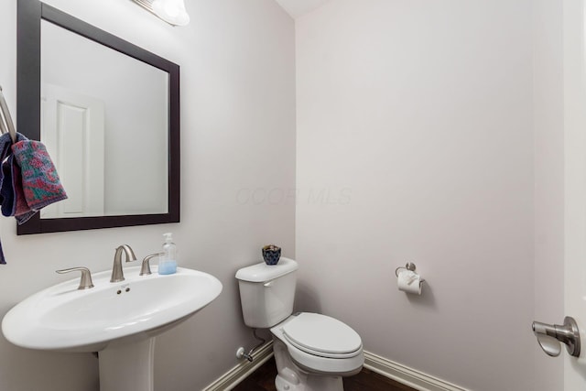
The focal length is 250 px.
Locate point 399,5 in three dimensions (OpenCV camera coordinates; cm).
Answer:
(65, -116, 152)

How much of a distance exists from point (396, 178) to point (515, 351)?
1.03m

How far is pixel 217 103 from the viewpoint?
1377mm

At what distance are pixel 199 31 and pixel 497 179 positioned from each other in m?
1.70

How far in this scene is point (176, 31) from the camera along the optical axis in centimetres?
119

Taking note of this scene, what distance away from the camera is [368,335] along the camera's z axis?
1634 millimetres

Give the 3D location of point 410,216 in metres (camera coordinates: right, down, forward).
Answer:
(0.70, 0.13, 1.48)

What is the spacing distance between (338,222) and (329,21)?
4.77 ft

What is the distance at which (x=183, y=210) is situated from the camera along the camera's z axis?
1225mm

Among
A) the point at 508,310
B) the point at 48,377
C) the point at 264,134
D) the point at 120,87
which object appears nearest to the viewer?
the point at 48,377

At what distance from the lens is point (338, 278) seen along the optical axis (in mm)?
1749

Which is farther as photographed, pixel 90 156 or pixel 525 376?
pixel 525 376

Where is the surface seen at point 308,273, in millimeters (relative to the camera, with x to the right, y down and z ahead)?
(116, 597, 1897)

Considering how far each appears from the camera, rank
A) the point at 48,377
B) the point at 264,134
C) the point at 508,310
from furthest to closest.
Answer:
the point at 264,134 > the point at 508,310 > the point at 48,377

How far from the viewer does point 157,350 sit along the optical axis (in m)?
1.11

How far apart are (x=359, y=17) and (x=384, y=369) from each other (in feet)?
7.53

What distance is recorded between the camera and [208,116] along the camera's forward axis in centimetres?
133

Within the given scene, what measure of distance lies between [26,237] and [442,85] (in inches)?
76.3

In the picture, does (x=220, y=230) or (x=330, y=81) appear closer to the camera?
(x=220, y=230)

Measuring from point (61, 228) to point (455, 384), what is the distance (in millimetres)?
1984

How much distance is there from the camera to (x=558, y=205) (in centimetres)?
77

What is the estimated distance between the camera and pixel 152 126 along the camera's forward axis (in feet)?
3.69

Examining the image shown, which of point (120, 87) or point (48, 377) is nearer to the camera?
point (48, 377)
